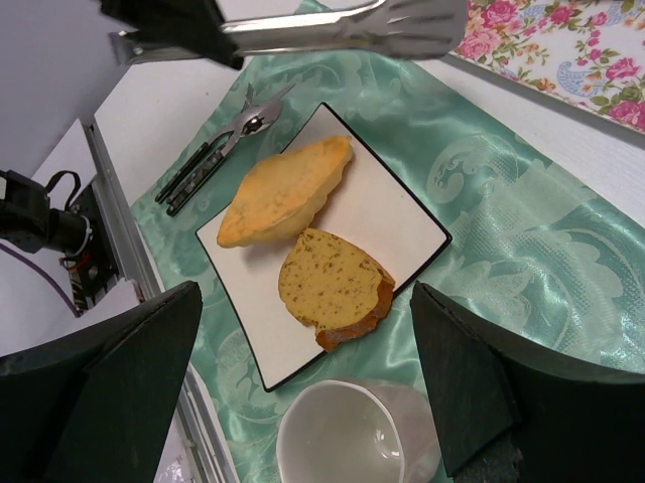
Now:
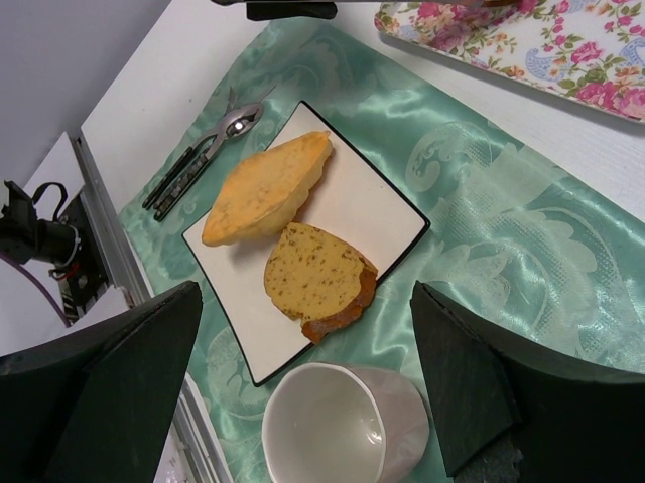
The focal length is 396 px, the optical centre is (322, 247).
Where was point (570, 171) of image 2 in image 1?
[600, 192]
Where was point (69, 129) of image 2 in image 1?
[82, 116]
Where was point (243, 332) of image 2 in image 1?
[255, 335]
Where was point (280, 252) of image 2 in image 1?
[296, 257]
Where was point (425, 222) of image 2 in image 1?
[447, 237]
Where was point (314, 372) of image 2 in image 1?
[332, 390]
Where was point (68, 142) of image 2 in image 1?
[80, 129]
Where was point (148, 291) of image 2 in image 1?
[159, 286]
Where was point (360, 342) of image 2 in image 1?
[374, 353]
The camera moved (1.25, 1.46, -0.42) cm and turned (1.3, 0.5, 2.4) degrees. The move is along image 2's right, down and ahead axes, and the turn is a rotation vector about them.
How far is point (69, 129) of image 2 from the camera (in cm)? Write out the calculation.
Match in image 1: (82, 116)
Lens distortion: small
With the camera's turn undone = (82, 116) rotated by (-1.3, -0.5, -2.4) degrees = (74, 135)
Shift in y = 135 − 129 = 6 px, too small to triangulate
Estimated depth ≈ 79.1 cm
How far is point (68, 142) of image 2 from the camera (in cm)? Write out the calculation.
Match in image 1: (80, 129)
Lens distortion: small
With the camera's turn undone = (80, 129) rotated by (-1.3, -0.5, -2.4) degrees = (72, 148)
Shift in y = 148 − 142 = 6 px, too small to triangulate
Estimated depth ≈ 75.9 cm
